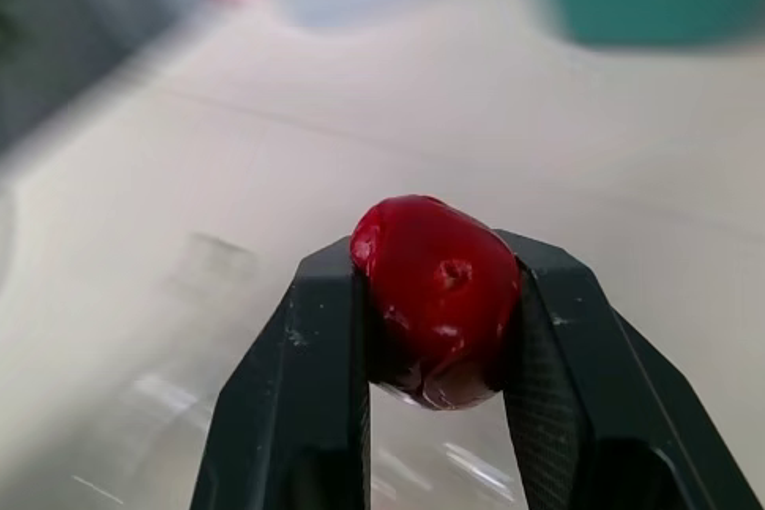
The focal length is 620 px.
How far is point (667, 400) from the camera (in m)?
0.061
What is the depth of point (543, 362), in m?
0.067
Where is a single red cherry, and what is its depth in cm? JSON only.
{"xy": [437, 297], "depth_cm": 7.3}
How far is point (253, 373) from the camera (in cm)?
6.4
